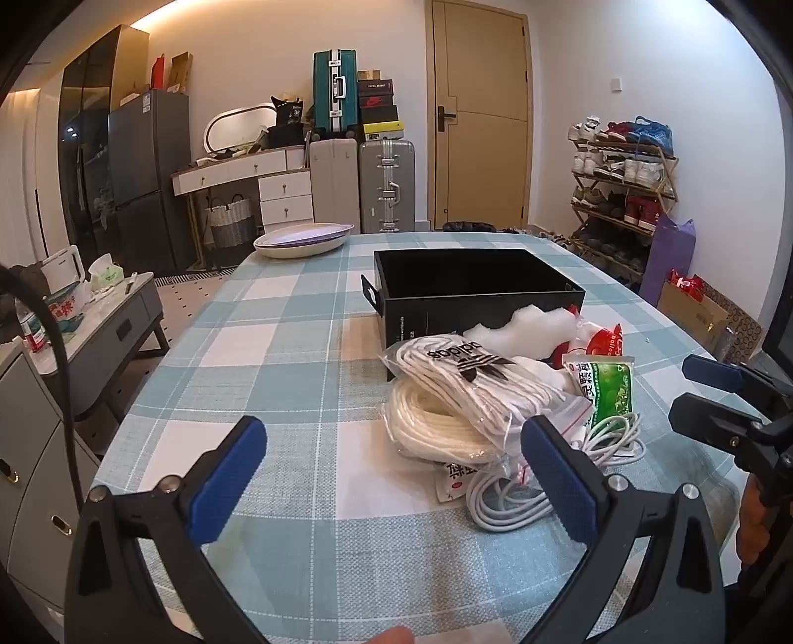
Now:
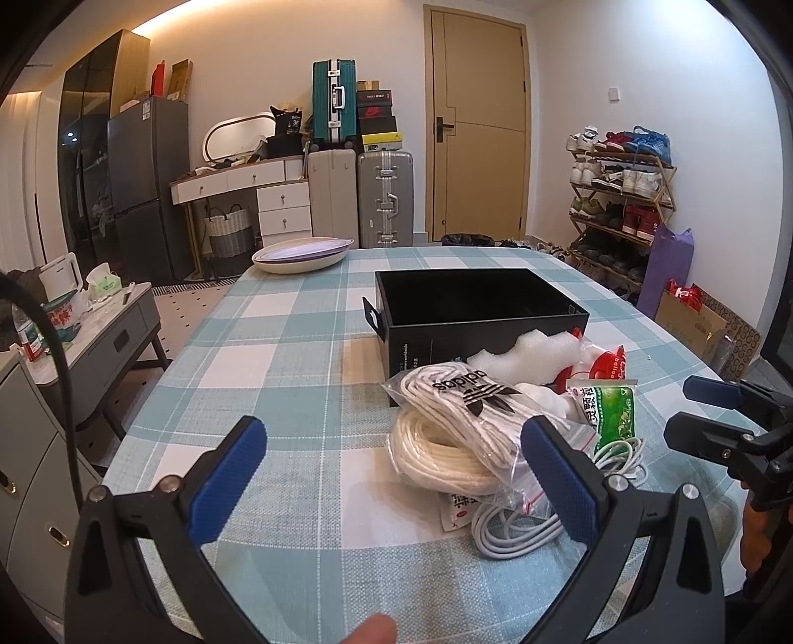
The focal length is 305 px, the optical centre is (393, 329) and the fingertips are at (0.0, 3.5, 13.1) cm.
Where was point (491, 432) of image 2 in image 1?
[485, 398]
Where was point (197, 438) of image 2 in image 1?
[197, 413]
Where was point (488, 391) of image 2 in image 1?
[482, 361]
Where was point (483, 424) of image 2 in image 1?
[477, 390]
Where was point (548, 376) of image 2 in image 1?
[545, 351]
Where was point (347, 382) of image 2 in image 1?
[345, 358]
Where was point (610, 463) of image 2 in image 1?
[607, 438]
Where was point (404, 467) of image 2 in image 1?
[399, 436]
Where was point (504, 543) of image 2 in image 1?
[500, 515]
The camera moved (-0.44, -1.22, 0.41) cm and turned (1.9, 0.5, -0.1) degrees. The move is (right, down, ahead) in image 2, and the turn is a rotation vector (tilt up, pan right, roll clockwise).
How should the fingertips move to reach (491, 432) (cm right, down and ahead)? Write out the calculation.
Match in image 1: (485, 398)
Lens distortion: too large to triangulate
Depth by eye ≈ 14.1 cm
Right of the camera ≈ 4.9 cm
Down from the camera ≈ 5.2 cm
From the fingertips = (right, down, depth) − fingertips = (4.9, 5.2, 14.1) − (0.0, 3.5, 13.1) = (4.9, 1.7, 1.0) cm
Between the fingers? no
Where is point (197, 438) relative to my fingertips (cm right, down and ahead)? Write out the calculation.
Match in image 1: (197, 413)
Lens distortion: too large to triangulate
Depth by eye ≈ 19.9 cm
Right of the camera ≈ -16.0 cm
Down from the camera ≈ 8.8 cm
From the fingertips = (right, down, depth) − fingertips = (-16.0, 8.8, 19.9) − (0.0, 3.5, 13.1) = (-16.0, 5.3, 6.8) cm
Between the fingers? no
